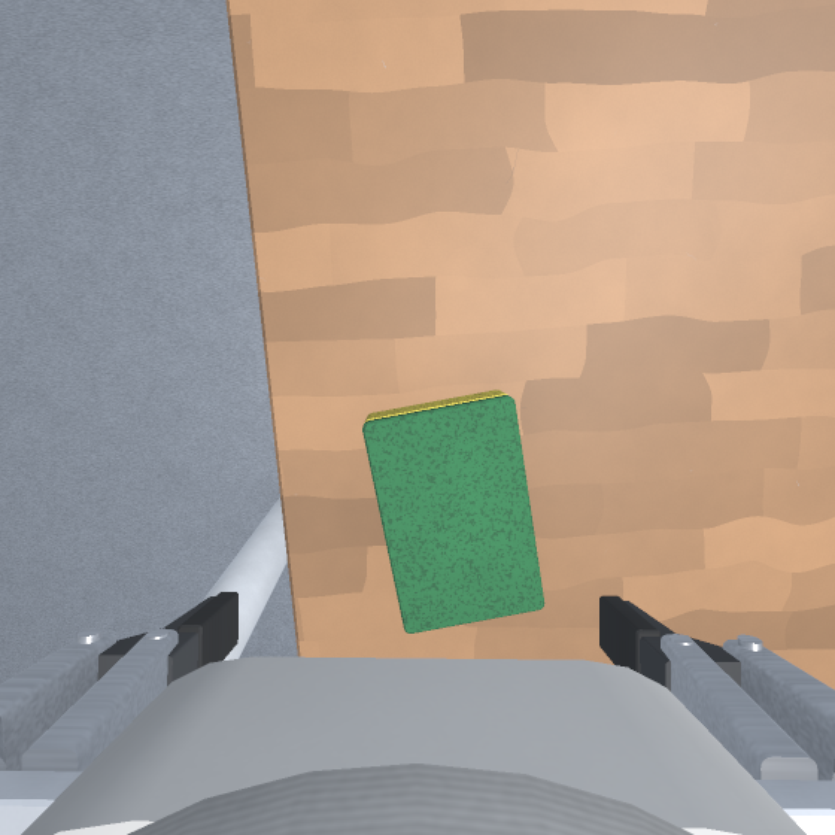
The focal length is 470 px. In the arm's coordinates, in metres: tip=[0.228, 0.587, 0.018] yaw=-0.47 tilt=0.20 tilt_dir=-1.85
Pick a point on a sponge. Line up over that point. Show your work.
Sponge: at (455, 510)
Where the gripper would land: (412, 516)
Error right in the picture ≈ 0.019 m
Error up in the picture ≈ 0.003 m
Picture right, in the arm's axes = (cos(yaw), sin(yaw)) = (cos(-0.47), sin(-0.47)) = (0.892, -0.453)
Picture up, in the arm's axes = (-sin(yaw), cos(yaw)) = (0.453, 0.892)
Move = error right × picture right + error up × picture up = 0.019 × (0.892, -0.453) + 0.003 × (0.453, 0.892) = (0.018, -0.006) m
Goal = tip + move = (0.228, 0.587) + (0.018, -0.006) = (0.246, 0.581) m
Distance to move = √(0.018² + (-0.006)²) = 0.019 m
Lined up before the move (within 0.02 m)? 0.019 < 0.02, so yes
